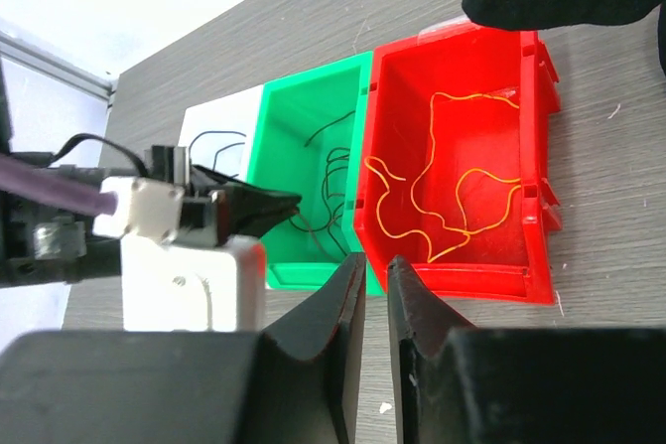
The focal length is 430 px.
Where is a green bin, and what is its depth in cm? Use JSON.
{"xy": [310, 121], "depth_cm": 42.2}
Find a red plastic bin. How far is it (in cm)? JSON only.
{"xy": [466, 60], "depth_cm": 31.0}
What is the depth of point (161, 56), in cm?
71.0
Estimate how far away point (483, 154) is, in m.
0.337
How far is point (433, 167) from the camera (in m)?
0.358
